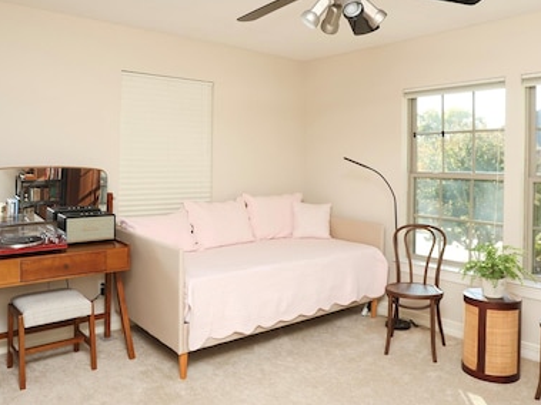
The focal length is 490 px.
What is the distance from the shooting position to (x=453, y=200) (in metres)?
4.11

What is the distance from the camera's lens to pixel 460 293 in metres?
3.97

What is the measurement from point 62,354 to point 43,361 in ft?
0.48

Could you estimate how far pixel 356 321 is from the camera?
4250 millimetres

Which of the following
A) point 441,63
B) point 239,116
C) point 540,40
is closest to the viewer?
point 540,40

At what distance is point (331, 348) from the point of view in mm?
3650

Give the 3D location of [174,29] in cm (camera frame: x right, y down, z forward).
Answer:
(-79, -143, 391)

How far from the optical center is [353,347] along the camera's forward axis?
12.1 feet

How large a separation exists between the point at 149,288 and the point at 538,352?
2.76 meters

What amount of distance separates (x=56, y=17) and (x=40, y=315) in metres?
2.12

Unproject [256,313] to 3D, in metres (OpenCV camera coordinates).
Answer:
(-0.10, 0.75, 3.41)

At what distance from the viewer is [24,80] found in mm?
3424

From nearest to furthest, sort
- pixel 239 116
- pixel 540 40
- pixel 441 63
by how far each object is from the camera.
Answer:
1. pixel 540 40
2. pixel 441 63
3. pixel 239 116

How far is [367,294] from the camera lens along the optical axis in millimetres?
4184

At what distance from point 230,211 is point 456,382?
85.4 inches

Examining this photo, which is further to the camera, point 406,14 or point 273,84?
point 273,84

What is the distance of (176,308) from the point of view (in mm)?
3134

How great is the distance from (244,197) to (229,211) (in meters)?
0.29

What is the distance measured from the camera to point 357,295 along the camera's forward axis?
13.4 ft

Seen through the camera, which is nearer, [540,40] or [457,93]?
[540,40]

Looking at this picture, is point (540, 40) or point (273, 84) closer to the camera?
point (540, 40)

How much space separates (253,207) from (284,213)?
33 cm

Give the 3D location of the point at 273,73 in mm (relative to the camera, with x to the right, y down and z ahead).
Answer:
(30, -1331, 4918)
